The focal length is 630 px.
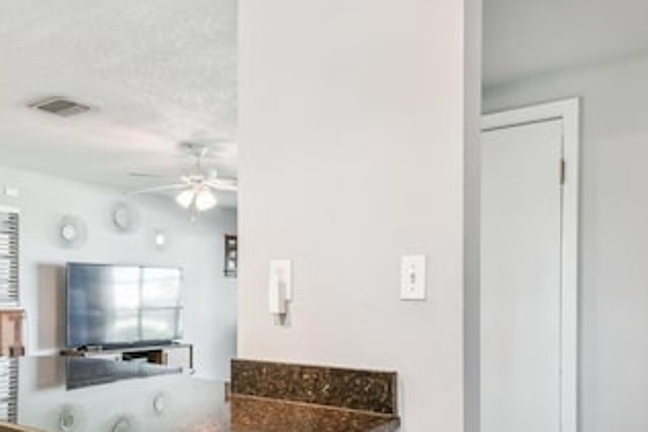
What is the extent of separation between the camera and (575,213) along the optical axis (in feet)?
8.62

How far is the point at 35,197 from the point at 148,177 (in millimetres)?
1054

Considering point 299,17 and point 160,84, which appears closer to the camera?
point 299,17

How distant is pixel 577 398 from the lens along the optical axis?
252 cm

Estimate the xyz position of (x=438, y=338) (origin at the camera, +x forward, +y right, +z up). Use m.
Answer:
(1.52, 0.28, -0.30)

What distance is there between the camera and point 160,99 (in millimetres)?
3818

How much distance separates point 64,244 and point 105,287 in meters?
0.57

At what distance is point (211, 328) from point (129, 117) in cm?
411

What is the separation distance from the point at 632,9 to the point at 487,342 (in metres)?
1.39

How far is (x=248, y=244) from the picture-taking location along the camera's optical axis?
190 cm

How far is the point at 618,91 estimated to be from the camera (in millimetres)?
2620

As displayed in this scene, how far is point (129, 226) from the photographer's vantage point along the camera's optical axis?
6.77 meters

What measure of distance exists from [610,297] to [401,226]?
4.44ft

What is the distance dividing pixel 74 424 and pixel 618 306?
2.08m

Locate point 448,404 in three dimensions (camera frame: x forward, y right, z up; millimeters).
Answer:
(1488, 303, -460)

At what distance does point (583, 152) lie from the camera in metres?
2.67

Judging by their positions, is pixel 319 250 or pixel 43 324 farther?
pixel 43 324

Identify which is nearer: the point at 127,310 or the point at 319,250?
the point at 319,250

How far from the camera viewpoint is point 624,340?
2.48 meters

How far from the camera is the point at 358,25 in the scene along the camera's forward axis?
5.83 feet

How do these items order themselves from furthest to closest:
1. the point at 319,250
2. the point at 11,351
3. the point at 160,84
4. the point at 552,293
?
the point at 11,351
the point at 160,84
the point at 552,293
the point at 319,250

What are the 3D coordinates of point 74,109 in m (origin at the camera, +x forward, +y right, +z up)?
(4.01, -1.57, 0.65)

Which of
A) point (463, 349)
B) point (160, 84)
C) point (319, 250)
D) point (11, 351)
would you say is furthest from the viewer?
point (11, 351)
